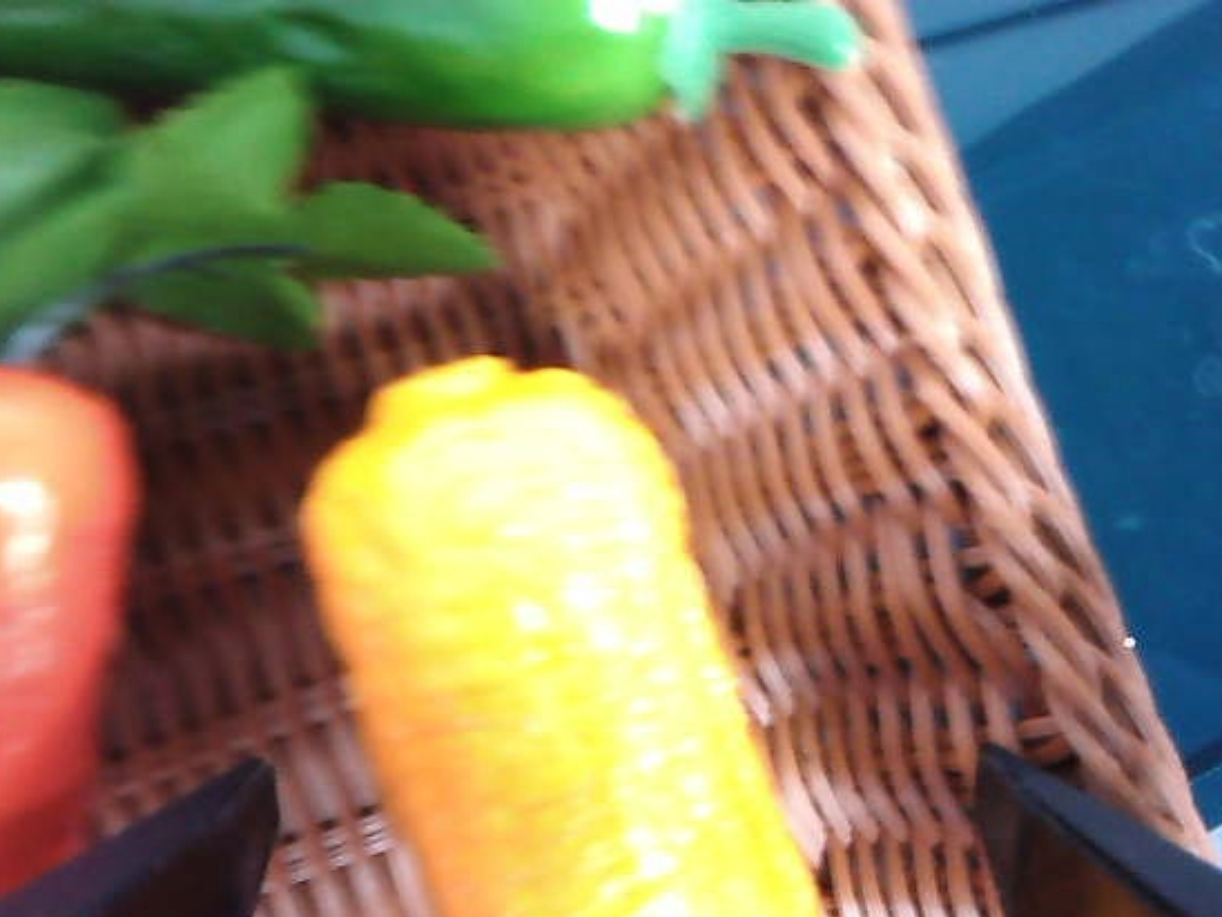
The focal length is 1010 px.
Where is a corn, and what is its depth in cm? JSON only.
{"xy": [569, 737], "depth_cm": 11.3}
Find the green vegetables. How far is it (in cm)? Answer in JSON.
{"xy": [237, 248], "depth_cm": 12.8}
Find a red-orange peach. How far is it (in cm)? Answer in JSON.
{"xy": [1, 625], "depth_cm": 11.0}
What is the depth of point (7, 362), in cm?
11.9
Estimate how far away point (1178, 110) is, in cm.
20.6
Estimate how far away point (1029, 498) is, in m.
0.123
